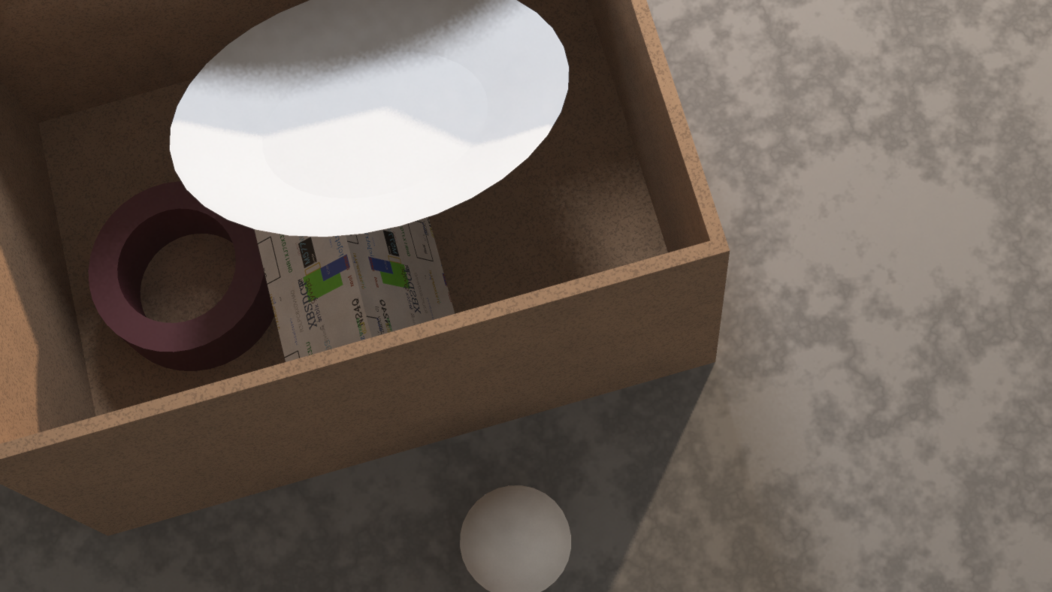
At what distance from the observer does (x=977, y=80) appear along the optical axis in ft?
3.535

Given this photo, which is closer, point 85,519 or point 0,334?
point 0,334

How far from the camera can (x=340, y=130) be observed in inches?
37.15

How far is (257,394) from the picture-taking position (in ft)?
2.749

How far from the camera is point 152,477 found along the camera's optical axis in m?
0.931

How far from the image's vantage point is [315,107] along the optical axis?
3.158 ft

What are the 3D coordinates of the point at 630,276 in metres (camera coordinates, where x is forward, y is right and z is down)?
(0.825, 0.053, -0.010)

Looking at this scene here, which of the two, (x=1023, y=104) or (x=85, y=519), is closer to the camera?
(x=85, y=519)

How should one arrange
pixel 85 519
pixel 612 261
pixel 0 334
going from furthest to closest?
pixel 612 261 > pixel 85 519 > pixel 0 334

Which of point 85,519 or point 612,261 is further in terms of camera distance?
point 612,261

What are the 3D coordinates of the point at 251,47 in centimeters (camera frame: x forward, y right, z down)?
(99.2, -16.7, -15.1)

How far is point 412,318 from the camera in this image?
97.8 cm

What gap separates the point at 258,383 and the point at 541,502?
0.214 metres

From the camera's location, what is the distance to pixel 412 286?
0.993 meters

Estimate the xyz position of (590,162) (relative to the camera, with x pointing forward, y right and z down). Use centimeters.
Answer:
(107.8, 4.3, -8.8)

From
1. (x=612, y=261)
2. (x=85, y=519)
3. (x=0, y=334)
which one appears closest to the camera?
(x=0, y=334)

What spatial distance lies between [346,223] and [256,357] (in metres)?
0.223

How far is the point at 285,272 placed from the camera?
38.46 inches

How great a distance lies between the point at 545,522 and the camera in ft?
3.127

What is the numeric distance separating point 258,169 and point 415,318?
0.132 m

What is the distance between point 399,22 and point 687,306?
261mm

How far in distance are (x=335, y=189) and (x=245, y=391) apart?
13.8 cm

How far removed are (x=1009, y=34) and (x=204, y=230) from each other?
1.805 ft
